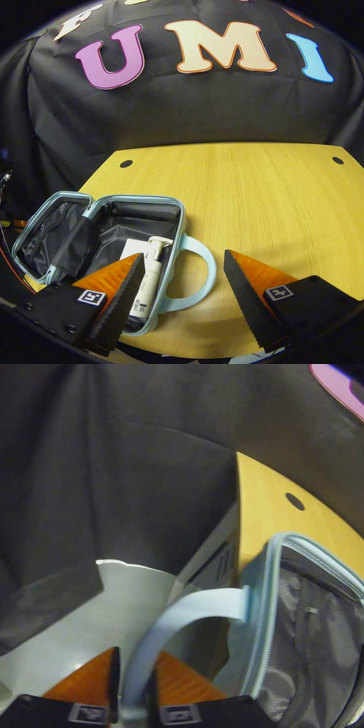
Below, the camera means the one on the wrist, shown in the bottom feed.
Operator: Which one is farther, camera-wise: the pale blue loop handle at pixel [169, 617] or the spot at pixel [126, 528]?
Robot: spot at pixel [126, 528]
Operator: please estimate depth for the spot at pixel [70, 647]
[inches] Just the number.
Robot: 22.4
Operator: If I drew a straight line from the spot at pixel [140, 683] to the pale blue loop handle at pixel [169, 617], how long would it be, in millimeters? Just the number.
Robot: 45
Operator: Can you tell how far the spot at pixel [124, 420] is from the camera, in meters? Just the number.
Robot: 0.406
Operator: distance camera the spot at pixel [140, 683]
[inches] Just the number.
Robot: 3.4
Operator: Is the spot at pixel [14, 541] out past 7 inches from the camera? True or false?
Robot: True.
